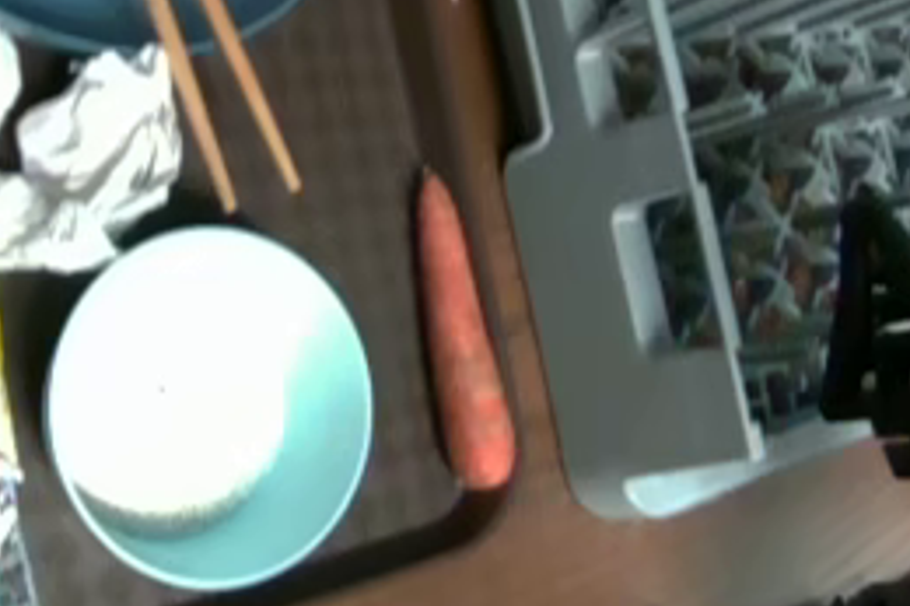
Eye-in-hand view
Prompt: Is the bowl at (208, 415) more than 30 cm wide?
Response: no

Prompt: Please say which way the bowl at (208, 415) must be moved horizontally for it to be centred in this photo.
Response: right

